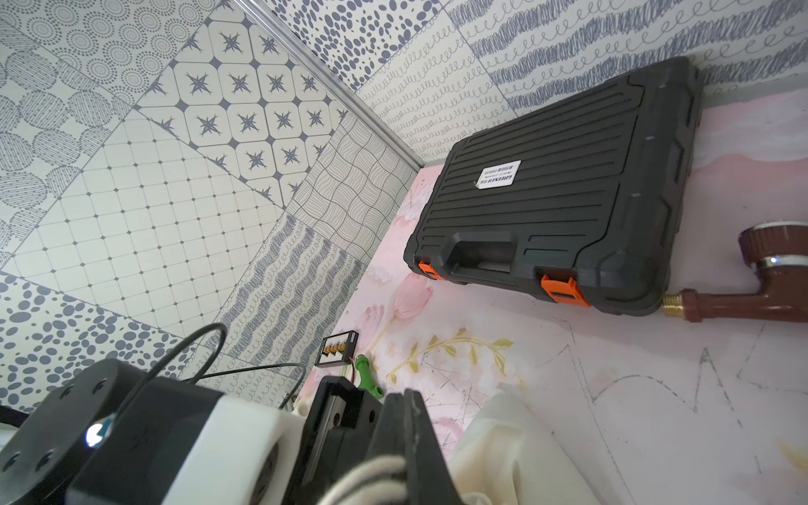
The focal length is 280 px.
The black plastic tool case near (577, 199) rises 80 mm from the table.
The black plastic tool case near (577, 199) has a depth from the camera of 311 mm.
